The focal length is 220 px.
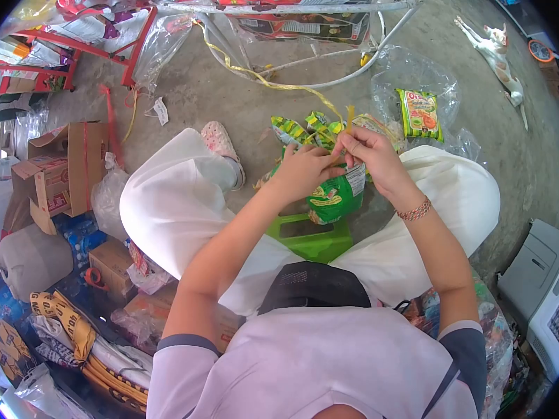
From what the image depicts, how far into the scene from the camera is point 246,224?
12.75 inches

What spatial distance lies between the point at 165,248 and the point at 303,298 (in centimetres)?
24.3

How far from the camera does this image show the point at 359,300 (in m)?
0.33

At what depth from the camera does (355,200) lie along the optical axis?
429 millimetres

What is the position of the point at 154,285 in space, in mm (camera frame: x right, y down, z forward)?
(-553, 336, 790)

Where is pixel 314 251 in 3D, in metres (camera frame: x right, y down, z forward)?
(0.094, 0.110, 0.560)

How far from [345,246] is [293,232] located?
30.3 cm

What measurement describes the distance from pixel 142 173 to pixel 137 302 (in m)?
0.73

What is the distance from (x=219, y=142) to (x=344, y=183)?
47.3 centimetres

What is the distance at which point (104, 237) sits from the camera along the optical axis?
0.86m

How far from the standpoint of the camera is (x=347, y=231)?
598 mm

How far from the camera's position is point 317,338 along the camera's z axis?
0.20 meters

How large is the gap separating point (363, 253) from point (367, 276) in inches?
1.87

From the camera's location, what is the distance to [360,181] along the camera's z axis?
0.39 meters

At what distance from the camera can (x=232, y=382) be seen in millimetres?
149

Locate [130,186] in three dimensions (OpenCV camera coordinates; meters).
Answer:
(-0.255, -0.042, 0.305)

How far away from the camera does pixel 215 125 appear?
68.0 centimetres
